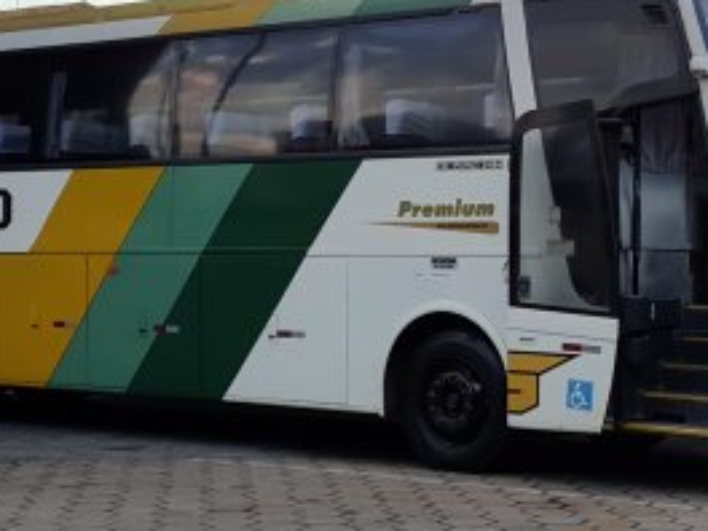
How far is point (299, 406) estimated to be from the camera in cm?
1226

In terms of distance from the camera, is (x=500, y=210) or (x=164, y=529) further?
(x=500, y=210)

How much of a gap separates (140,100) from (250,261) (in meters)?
1.82

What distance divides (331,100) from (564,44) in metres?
2.03

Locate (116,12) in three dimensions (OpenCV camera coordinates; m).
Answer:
(-2.07, -2.21, 13.87)

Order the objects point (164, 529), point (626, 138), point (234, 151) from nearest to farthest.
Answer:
point (164, 529) → point (626, 138) → point (234, 151)

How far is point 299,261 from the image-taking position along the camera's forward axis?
12.2 m

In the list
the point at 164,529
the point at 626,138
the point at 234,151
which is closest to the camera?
the point at 164,529

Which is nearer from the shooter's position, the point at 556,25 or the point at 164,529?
the point at 164,529

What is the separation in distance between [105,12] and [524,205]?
16.3 feet

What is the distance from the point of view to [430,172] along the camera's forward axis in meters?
11.4

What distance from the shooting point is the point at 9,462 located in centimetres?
1197

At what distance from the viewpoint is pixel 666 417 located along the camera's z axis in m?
10.2

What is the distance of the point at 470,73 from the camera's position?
1116 centimetres

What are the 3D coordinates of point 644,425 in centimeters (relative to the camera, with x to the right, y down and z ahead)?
(186, 102, 1021)

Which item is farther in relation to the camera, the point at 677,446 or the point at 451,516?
the point at 677,446

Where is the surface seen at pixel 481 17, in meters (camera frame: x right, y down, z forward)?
(0.90, -1.75, 11.18)

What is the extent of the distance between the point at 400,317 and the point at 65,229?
3641 millimetres

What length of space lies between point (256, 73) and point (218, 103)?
17.5 inches

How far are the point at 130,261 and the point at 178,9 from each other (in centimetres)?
214

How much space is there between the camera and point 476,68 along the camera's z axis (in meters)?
11.1

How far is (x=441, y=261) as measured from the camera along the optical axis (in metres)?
11.3

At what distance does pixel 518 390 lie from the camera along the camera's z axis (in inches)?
422
